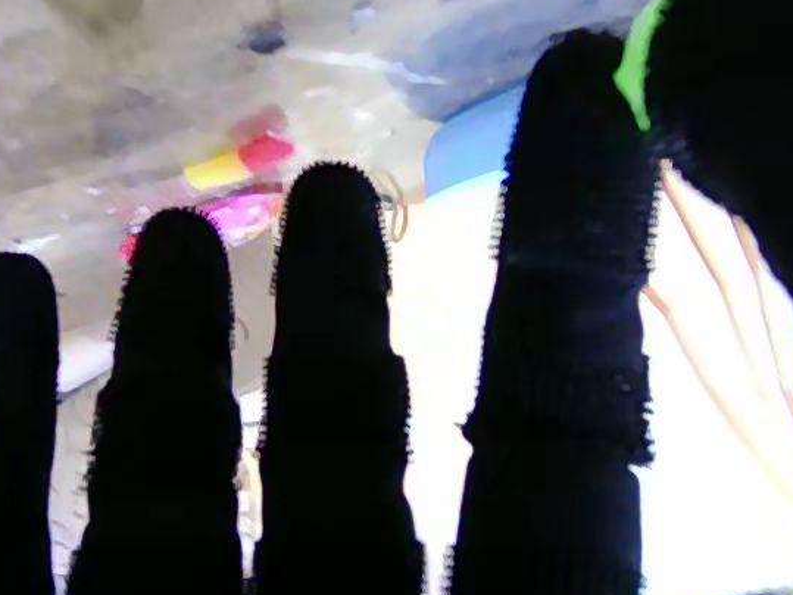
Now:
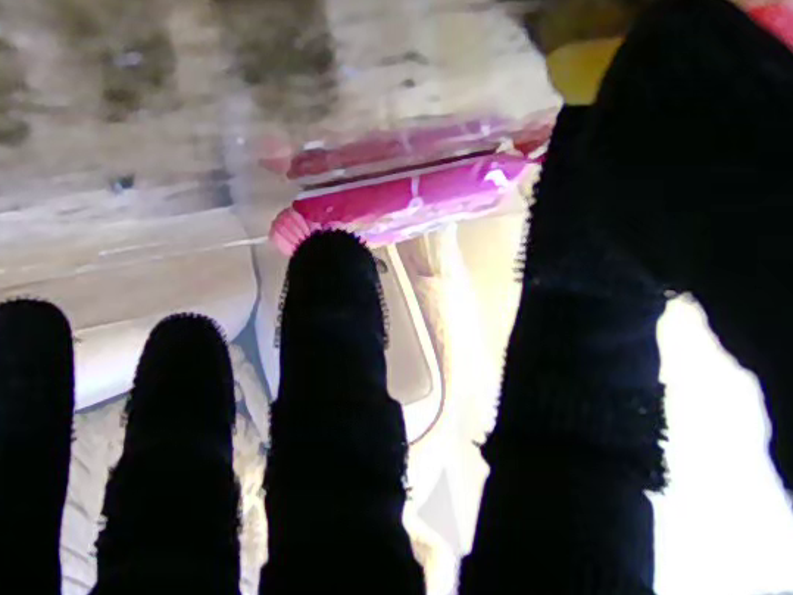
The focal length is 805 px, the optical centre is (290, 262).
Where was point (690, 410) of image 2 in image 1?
hidden
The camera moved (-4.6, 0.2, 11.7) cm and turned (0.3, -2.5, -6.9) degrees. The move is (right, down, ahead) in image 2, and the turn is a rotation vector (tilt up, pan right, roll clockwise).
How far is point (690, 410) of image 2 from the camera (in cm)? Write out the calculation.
Same point in image 1: hidden, so can't triangulate
Depth ≈ 49.6 cm
